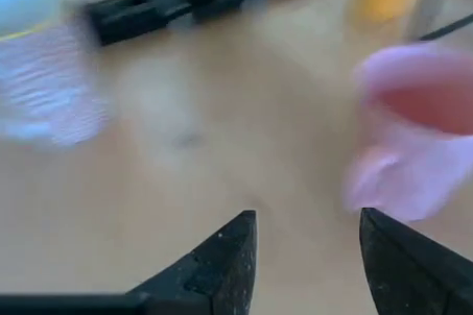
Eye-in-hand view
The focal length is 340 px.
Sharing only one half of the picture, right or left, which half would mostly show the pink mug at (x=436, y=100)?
right

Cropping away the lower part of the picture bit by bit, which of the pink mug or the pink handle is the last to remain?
the pink mug

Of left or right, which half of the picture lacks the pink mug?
left

